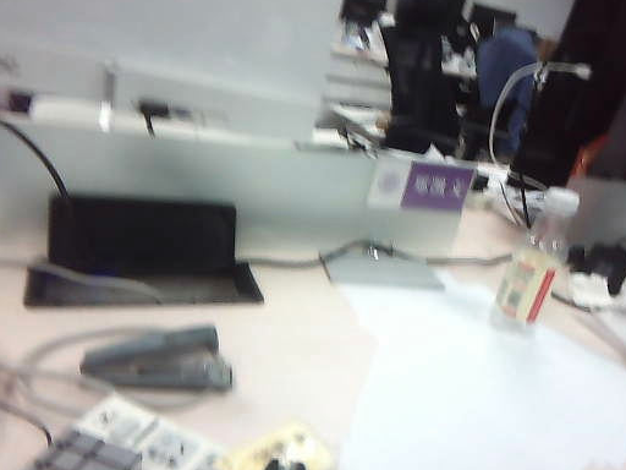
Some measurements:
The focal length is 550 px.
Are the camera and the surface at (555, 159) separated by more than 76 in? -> no
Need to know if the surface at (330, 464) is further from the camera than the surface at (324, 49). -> no
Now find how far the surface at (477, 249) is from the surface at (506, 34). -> about 124.3 in
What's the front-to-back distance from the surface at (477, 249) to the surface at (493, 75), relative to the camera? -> about 108.3 in
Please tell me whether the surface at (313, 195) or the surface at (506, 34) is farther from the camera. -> the surface at (506, 34)
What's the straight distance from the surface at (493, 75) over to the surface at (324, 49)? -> about 127.4 in
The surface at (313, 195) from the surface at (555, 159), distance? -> about 23.9 in
